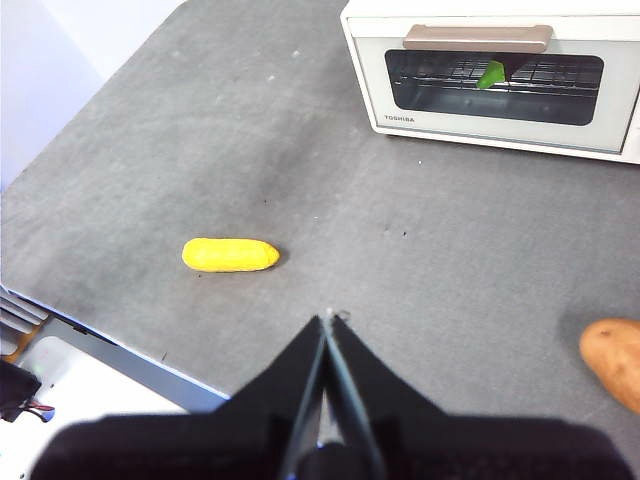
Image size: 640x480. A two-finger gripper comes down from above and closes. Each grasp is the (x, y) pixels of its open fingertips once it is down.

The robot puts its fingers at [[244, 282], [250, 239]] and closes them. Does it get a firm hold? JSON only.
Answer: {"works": true}

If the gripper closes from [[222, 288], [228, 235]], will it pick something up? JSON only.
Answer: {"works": true}

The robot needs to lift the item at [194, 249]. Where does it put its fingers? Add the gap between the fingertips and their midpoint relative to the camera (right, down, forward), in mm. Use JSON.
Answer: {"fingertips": [[223, 289], [230, 234]], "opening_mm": 83, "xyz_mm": [-132, 29, 590]}

